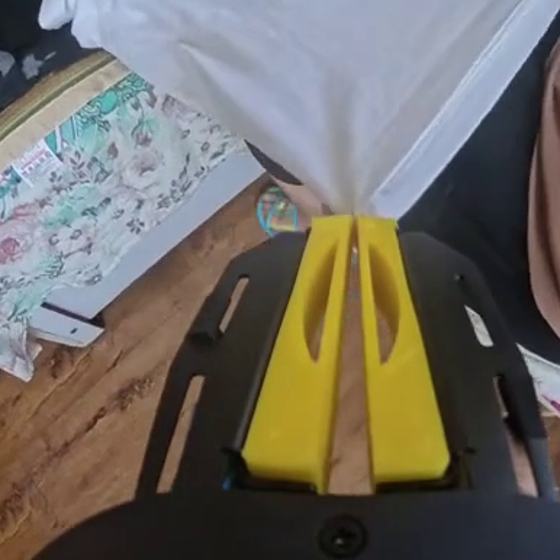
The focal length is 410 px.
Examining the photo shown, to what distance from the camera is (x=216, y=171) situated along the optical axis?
73.2 centimetres

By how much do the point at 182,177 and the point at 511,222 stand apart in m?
0.513

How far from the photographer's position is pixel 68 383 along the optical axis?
0.899m

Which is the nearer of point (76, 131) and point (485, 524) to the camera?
point (485, 524)

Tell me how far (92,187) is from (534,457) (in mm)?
577

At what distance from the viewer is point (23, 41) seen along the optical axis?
0.450 metres

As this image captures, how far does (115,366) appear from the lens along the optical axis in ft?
2.937

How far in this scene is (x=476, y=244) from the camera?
26.3 cm

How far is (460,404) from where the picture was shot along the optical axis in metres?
0.069

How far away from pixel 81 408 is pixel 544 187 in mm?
972

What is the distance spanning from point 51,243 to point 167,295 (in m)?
0.397

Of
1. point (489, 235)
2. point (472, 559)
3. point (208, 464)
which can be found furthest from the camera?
point (489, 235)

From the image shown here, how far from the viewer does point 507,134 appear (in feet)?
0.793

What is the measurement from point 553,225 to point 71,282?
2.140 ft

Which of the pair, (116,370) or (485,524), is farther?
(116,370)

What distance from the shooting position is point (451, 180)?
26.8cm

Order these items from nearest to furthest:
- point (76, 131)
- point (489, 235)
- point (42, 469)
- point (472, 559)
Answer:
point (472, 559) < point (489, 235) < point (76, 131) < point (42, 469)

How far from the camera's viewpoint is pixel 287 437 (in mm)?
70

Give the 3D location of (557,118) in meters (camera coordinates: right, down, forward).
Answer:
(0.186, -0.106, 0.218)

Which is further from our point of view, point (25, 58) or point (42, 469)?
point (42, 469)

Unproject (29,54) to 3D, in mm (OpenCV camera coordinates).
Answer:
(-355, -282, 453)

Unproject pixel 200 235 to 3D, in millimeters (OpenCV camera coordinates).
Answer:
(-186, -99, 953)

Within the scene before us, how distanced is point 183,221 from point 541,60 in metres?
0.691
